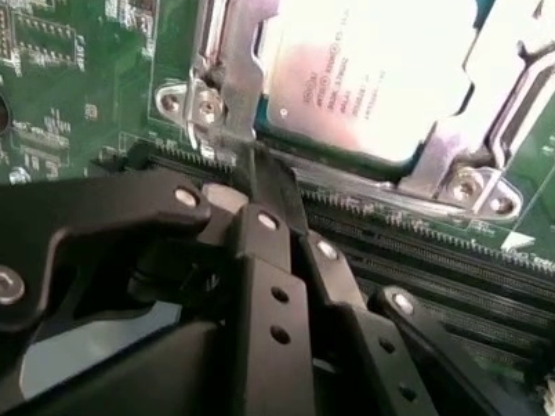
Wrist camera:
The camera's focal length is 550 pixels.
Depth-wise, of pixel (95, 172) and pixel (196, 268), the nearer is pixel (196, 268).
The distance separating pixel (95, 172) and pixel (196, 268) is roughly 8cm.
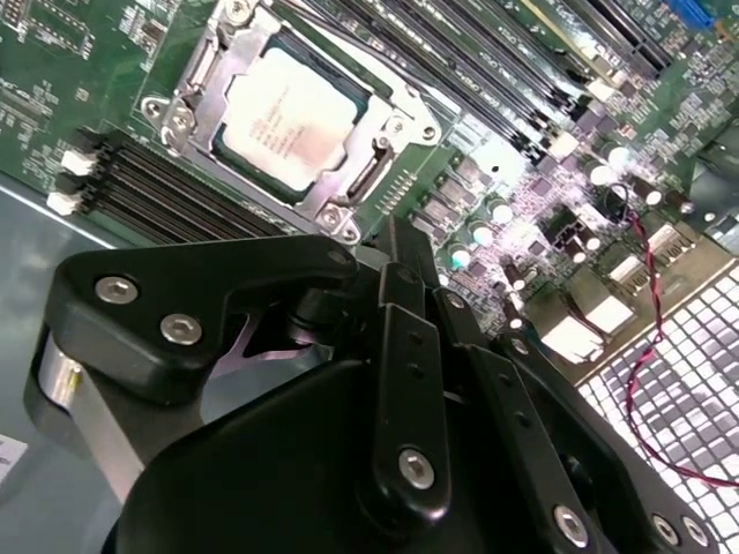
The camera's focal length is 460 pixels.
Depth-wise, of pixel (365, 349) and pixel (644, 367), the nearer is pixel (365, 349).
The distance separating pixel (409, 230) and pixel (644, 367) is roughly 11cm.
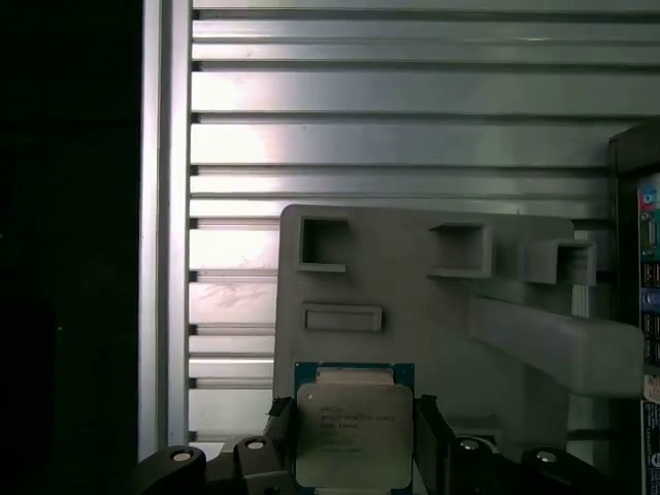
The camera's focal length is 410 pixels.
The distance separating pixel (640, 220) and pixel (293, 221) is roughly 25cm.
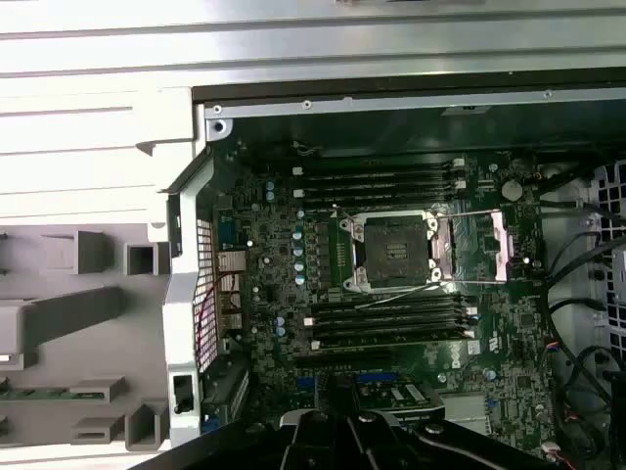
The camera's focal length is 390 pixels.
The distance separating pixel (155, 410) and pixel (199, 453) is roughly 32cm.
